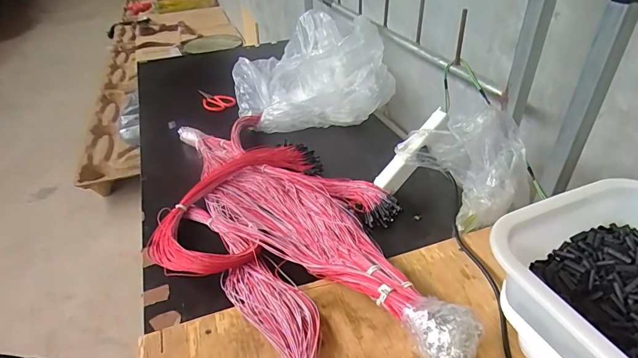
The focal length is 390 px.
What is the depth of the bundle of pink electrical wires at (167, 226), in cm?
73.7
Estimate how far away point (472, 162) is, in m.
0.585
